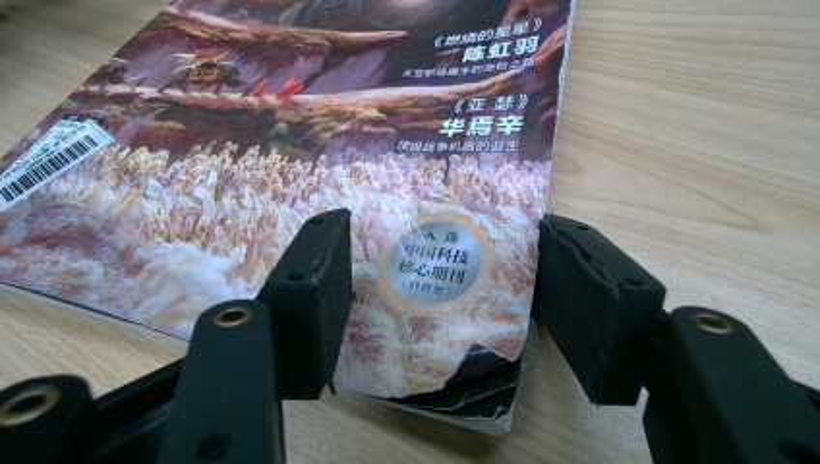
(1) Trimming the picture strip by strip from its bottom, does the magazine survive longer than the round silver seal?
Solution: yes
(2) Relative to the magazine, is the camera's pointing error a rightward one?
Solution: yes
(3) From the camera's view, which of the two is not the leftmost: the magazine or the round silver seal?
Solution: the round silver seal
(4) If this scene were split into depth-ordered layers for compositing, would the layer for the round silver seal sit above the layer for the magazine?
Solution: yes
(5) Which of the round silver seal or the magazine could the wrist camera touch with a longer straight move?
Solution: the magazine
